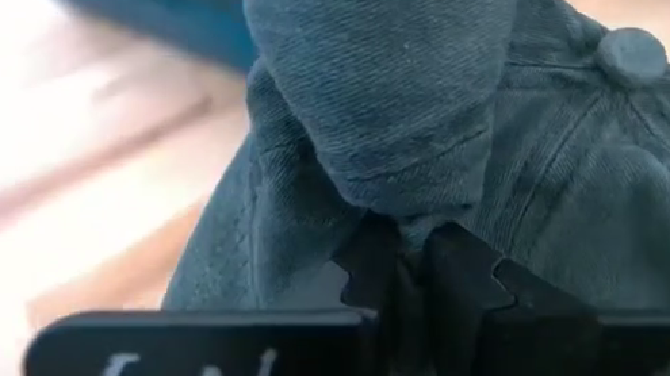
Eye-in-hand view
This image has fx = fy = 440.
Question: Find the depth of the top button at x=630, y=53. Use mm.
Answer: Roughly 109 millimeters

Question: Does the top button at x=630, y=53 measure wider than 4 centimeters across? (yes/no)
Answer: No

